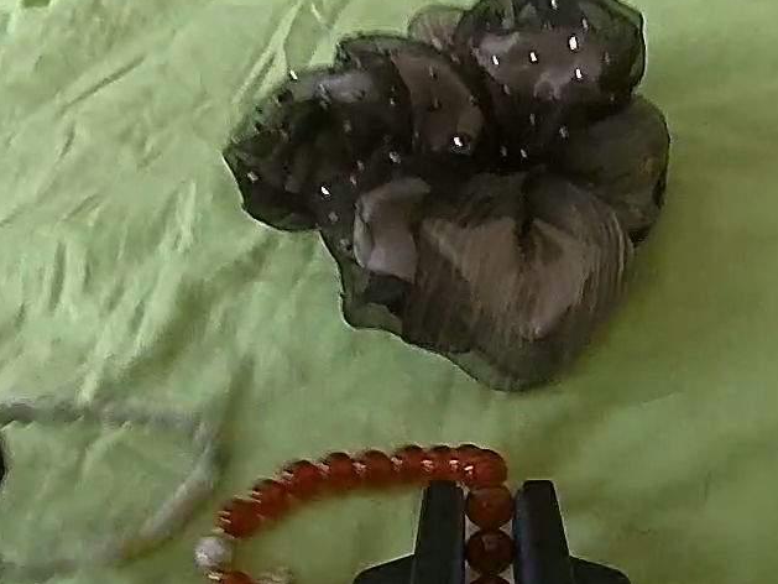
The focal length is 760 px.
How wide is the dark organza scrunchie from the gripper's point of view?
Approximately 8.3 cm.

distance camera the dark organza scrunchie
Its depth is about 14.9 cm.

